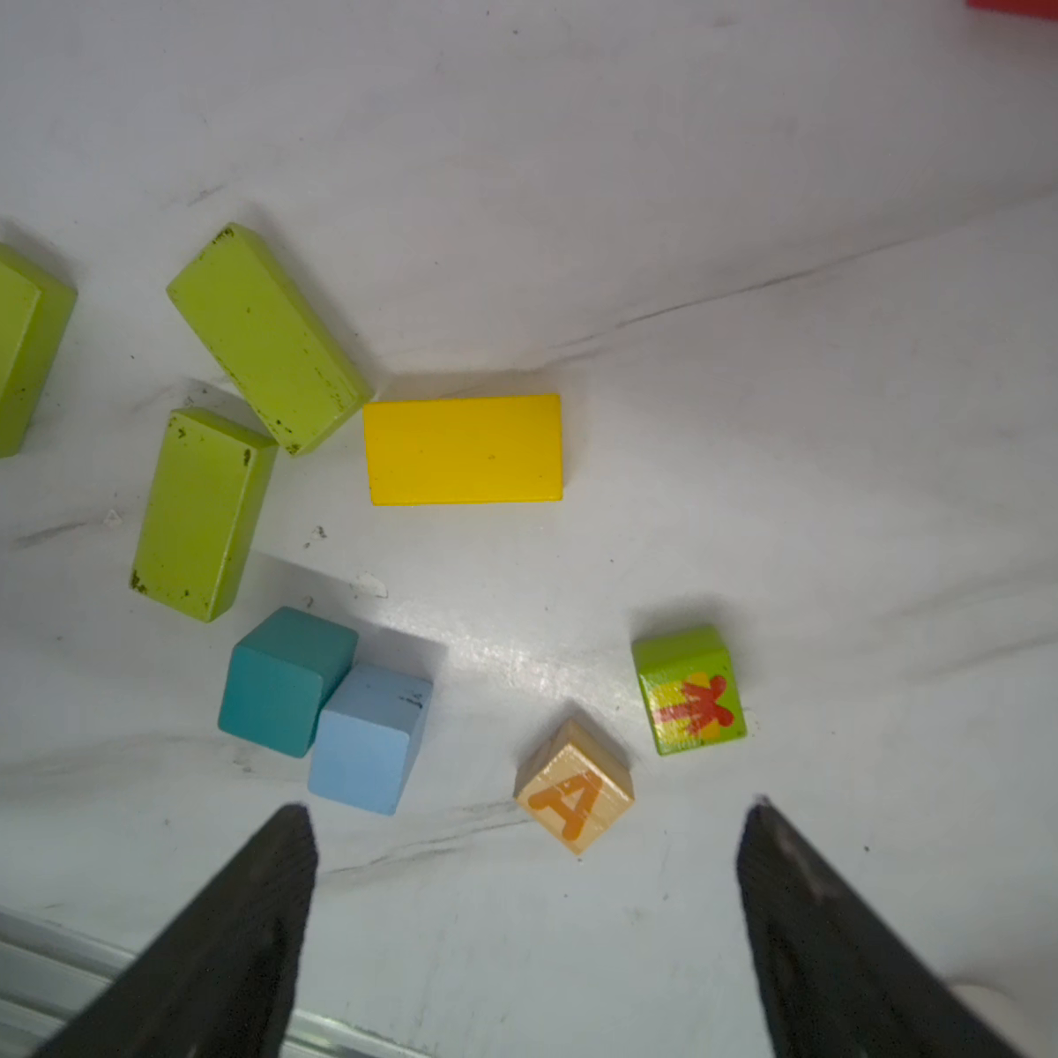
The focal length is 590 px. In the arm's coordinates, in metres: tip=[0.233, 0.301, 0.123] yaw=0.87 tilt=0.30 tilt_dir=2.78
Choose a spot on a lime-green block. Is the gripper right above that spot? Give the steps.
Lime-green block: at (0, 306)
Spot straight below the gripper: (550, 598)
Gap right in the image ≈ -0.171 m
Gap up in the image ≈ 0.090 m
Image right, in the arm's axes = (cos(yaw), sin(yaw)) = (cos(0.87), sin(0.87)) = (0.645, 0.764)
Image up, in the arm's axes = (-sin(yaw), cos(yaw)) = (-0.764, 0.645)
Move = gap right × image right + gap up × image up = -0.171 × (0.645, 0.764) + 0.090 × (-0.764, 0.645) = (-0.179, -0.073) m
Target = tip + move = (0.233, 0.301) + (-0.179, -0.073) = (0.054, 0.228) m
Distance to move = √((-0.179)² + (-0.073)²) = 0.193 m
Lined up (within 0.02 m)? 0.193 ≥ 0.02, so no
